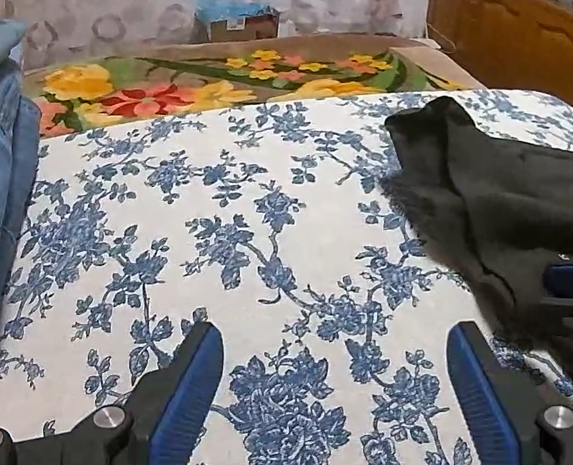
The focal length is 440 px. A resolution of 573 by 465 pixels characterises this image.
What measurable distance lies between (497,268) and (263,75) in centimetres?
103.5

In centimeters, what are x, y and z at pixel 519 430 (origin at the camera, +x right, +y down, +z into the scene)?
(4.0, 3.6, 6.6)

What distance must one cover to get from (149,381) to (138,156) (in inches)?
10.59

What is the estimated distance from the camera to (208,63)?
3.961 feet

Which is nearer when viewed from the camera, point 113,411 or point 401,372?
point 113,411

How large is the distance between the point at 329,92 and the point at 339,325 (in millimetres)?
949

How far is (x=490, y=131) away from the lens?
364 millimetres

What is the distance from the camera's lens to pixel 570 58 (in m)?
1.256

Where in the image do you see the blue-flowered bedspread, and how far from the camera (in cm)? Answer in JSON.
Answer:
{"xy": [274, 244], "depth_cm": 25.5}

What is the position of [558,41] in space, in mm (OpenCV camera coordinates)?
(981, -707, 1293)

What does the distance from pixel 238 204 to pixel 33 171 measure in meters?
0.169

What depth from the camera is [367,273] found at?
23.8cm

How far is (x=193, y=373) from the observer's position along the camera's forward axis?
97 millimetres

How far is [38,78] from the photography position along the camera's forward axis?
1124 millimetres

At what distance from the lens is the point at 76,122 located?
93.8 centimetres

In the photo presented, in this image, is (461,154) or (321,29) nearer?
(461,154)

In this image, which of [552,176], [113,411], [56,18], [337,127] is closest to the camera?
[113,411]

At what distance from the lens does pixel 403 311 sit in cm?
21.8
